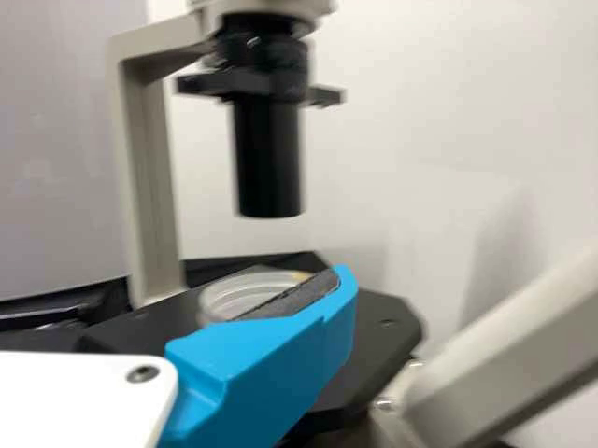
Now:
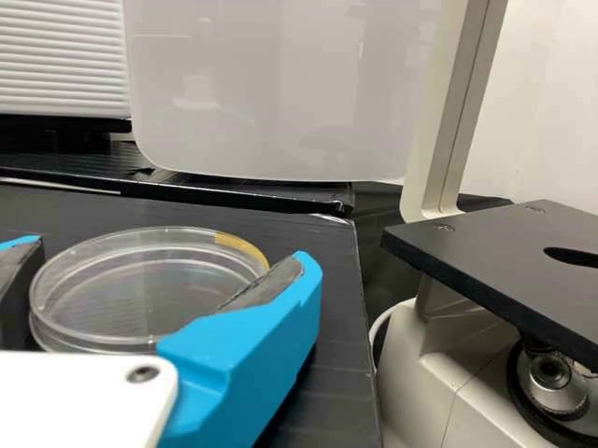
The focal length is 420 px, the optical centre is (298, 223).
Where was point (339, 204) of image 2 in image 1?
[78, 309]
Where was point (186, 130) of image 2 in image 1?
out of view
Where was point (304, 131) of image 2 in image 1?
[37, 245]
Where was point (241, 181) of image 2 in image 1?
out of view
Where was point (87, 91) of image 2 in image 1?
out of view
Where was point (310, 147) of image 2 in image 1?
[48, 258]
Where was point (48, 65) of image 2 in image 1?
out of view
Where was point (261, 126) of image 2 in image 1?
out of view
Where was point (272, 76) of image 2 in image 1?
out of view
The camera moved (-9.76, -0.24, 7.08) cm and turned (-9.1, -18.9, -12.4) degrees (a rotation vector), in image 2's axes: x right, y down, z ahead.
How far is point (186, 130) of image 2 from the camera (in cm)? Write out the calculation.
Match in image 1: out of view, so can't triangulate
Depth by eye ≈ 35.4 cm
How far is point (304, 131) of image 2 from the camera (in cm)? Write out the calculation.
Match in image 1: (37, 245)
Lens distortion: small
Corrected for the turn = (37, 245) rotated by (9.1, 18.9, 12.4) degrees = (207, 143)
Shift in x = 207 - 304 = -97 px
Pixels from centre = 207 - 298 = -91 px
Depth = (focal length · move right - pixels from centre · move ahead) / shift = (420 · (-9.76) - (-91) · 7.08) / (-97) = (-4099.2 - (-644.28)) / (-97) = -3454.92 / (-97) = 35.6 cm
